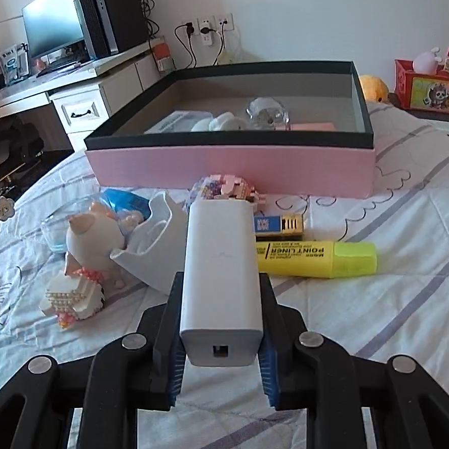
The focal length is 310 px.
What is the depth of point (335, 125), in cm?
34.5
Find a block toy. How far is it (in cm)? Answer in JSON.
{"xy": [74, 299], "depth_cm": 18.5}
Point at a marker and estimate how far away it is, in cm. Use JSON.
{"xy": [317, 258], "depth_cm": 18.7}
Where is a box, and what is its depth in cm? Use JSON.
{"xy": [231, 167], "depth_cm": 26.7}
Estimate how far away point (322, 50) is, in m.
1.22
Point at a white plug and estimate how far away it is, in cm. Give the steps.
Position in the image: (220, 279)
Edge pixels: (184, 282), (259, 282)
Size in pixels = 259 - 184 = 75 px
Real size: about 2.3 cm
Distance from the camera = focal length * real size / size in pixels = 310 * 2.3 / 75 = 9.5 cm
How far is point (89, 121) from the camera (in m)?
1.19
